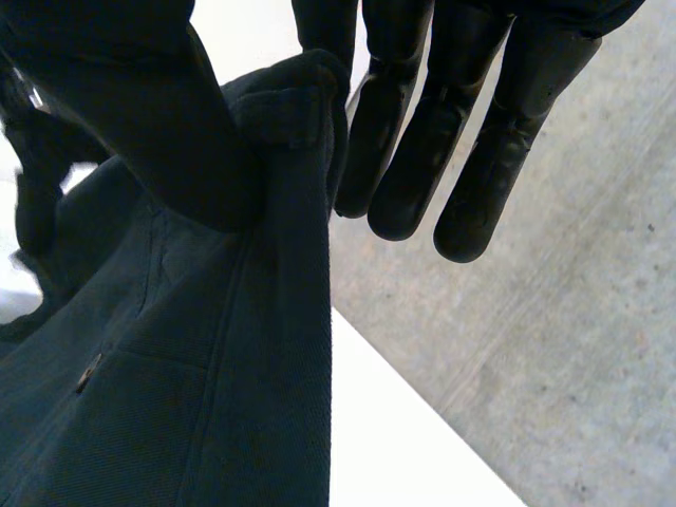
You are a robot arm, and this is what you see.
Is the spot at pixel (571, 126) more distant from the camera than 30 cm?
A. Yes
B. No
A.
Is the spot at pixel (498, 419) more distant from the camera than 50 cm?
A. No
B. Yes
B.
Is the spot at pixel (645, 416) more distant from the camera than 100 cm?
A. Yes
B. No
B.
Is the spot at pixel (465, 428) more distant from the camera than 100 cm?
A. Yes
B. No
B.
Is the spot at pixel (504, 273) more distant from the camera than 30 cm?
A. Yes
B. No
A.
